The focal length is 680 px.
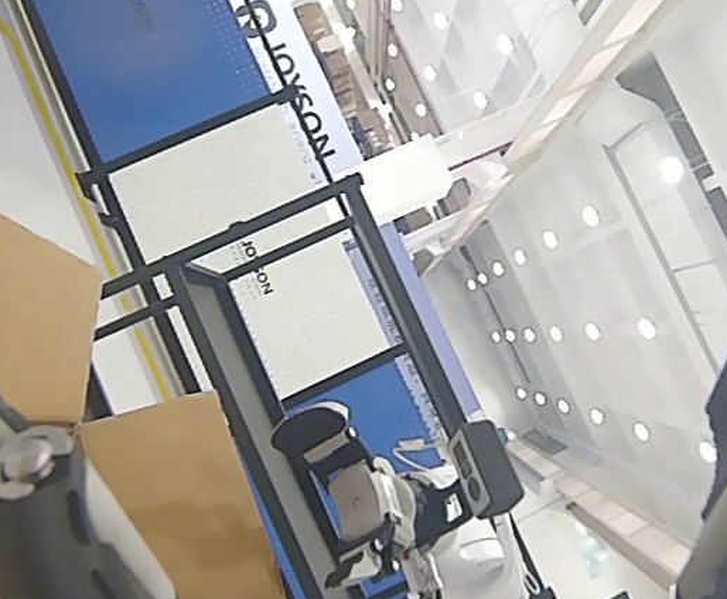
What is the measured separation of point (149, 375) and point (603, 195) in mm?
4454

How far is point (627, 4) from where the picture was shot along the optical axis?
4614mm

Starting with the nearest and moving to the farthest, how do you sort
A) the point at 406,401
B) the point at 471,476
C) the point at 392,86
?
1. the point at 471,476
2. the point at 406,401
3. the point at 392,86

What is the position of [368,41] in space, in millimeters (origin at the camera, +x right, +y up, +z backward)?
(40, 2264, -5863)

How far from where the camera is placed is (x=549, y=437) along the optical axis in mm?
6429

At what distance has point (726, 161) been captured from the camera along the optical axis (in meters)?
4.959

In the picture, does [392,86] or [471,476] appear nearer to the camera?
[471,476]

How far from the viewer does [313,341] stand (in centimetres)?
333.9

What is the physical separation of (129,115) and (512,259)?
3990mm

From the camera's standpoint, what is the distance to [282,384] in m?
3.342

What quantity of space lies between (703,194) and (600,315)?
1573 millimetres

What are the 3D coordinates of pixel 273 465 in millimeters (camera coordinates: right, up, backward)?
(-158, -294, -1231)

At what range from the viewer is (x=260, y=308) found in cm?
334.3

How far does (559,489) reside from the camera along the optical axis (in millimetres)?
6041

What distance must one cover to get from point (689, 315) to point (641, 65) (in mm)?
2168

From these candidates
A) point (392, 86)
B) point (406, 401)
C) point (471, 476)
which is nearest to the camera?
point (471, 476)

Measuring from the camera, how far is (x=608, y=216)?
6059 mm

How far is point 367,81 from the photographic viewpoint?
5.875 meters

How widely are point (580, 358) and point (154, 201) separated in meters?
4.487

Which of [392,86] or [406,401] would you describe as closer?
[406,401]

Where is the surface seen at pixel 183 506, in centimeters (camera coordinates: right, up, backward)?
(-14.3, -16.5, -55.8)

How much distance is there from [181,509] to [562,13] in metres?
5.653
